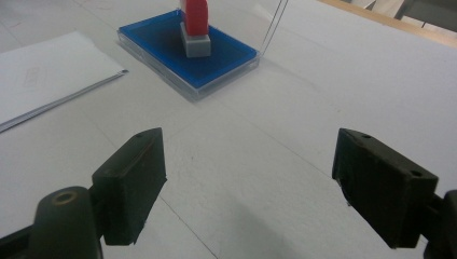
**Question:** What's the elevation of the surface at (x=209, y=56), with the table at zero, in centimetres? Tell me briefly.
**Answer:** Its height is 1.6 cm.

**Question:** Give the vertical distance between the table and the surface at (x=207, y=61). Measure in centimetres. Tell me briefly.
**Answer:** Its height is 1.5 cm.

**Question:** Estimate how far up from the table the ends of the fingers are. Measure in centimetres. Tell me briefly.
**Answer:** The drop is 5.7 cm.

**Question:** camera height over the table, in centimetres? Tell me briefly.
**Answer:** The camera is at 14.6 cm.

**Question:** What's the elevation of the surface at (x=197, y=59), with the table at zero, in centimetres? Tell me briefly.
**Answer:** Its height is 1.5 cm.

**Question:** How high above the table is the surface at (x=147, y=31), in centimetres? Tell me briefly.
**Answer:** Its height is 1.5 cm.

